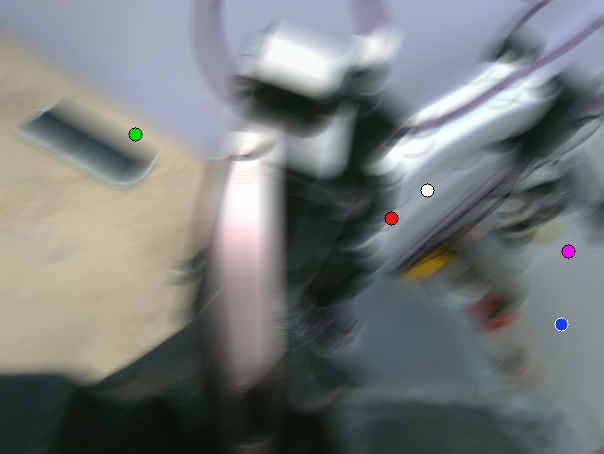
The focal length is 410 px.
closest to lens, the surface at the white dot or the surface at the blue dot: surface at the white dot
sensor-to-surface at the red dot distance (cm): 46.3
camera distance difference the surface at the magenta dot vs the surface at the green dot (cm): 246.2
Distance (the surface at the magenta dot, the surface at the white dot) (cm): 320.8
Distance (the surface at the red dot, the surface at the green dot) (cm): 42.7
